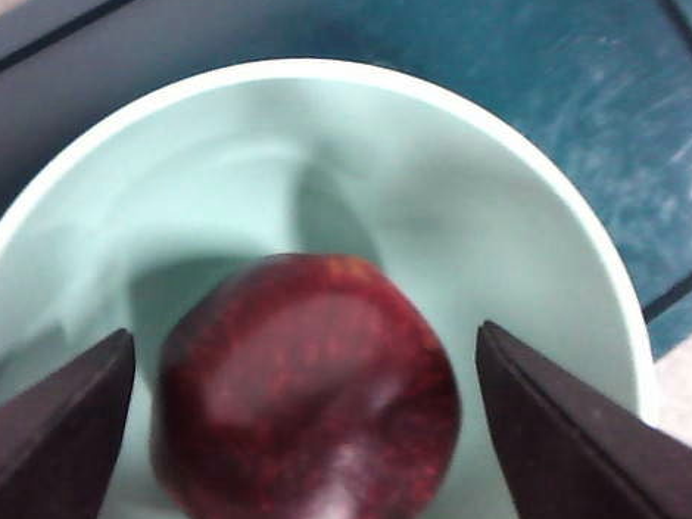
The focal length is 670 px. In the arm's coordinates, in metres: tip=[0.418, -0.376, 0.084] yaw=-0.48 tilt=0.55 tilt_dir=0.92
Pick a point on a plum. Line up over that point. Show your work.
Plum: at (311, 412)
Where the gripper would land: (314, 344)
Offset right in the image ~ -0.003 m
Offset up in the image ~ -0.009 m
Image right, in the arm's axes = (cos(yaw), sin(yaw)) = (cos(-0.48), sin(-0.48)) = (0.887, -0.462)
Image up, in the arm's axes = (-sin(yaw), cos(yaw)) = (0.462, 0.887)
Move = offset right * image right + offset up * image up = -0.003 * (0.887, -0.462) + (-0.009) * (0.462, 0.887) = (-0.007, -0.007) m
Goal = tip + move = (0.418, -0.376) + (-0.007, -0.007) = (0.411, -0.383) m
Distance to move = sqrt((-0.007)**2 + (-0.007)**2) = 0.010 m
Lined up to begin with (within 0.02 m)? 0.010 < 0.02, so yes
